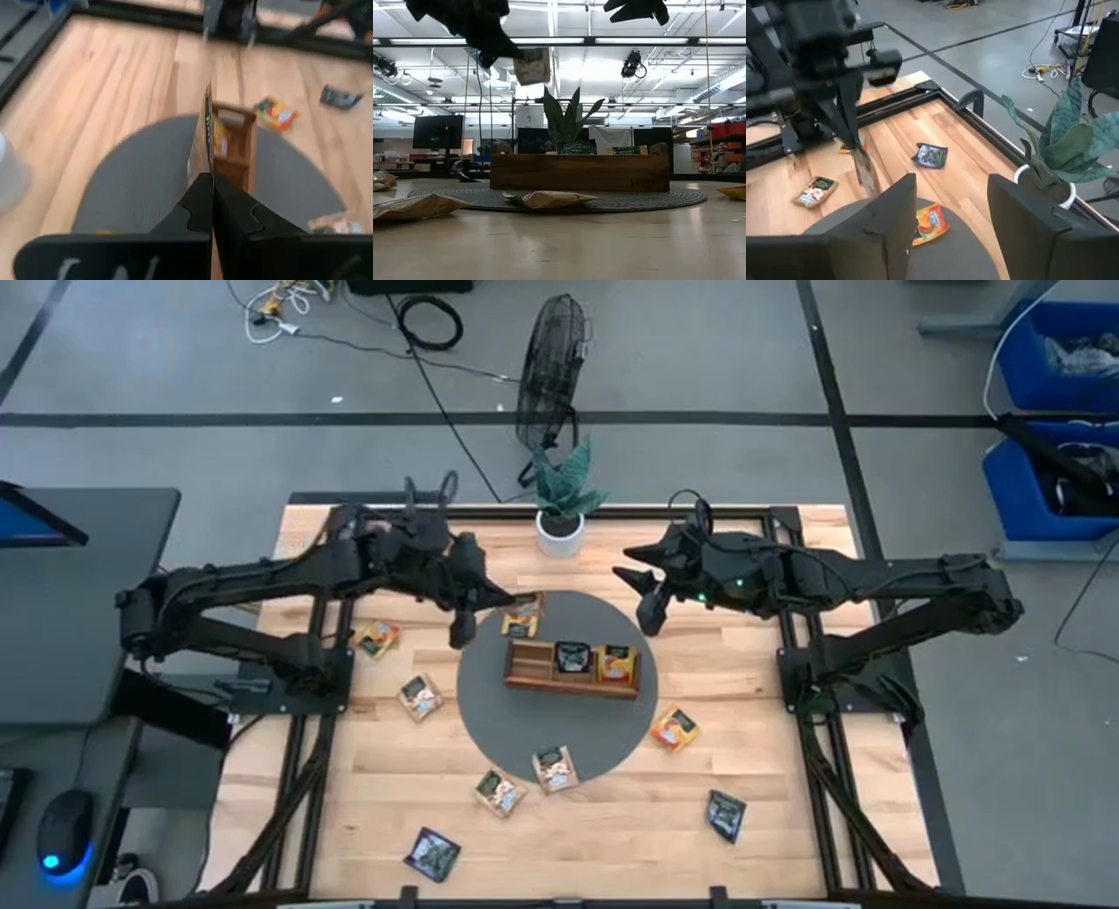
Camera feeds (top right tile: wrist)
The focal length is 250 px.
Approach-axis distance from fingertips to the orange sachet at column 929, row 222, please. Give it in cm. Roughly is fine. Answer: about 27 centimetres
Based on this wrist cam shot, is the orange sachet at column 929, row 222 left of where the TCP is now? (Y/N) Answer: Y
